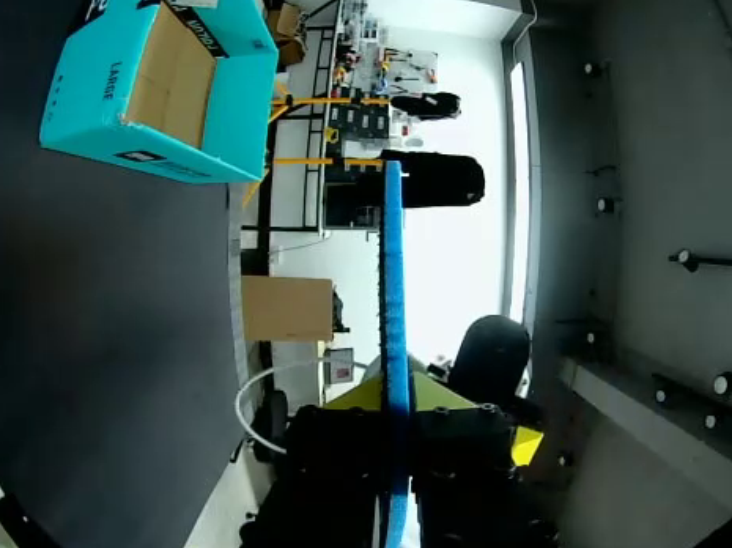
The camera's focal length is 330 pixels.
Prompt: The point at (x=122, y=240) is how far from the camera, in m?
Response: 0.39

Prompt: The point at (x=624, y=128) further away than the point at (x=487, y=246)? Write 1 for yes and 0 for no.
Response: 0

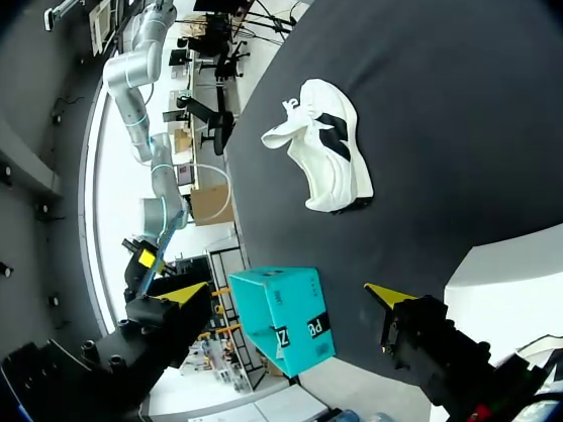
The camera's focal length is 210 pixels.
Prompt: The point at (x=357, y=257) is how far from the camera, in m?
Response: 0.42

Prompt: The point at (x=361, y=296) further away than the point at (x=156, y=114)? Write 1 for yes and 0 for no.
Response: 0

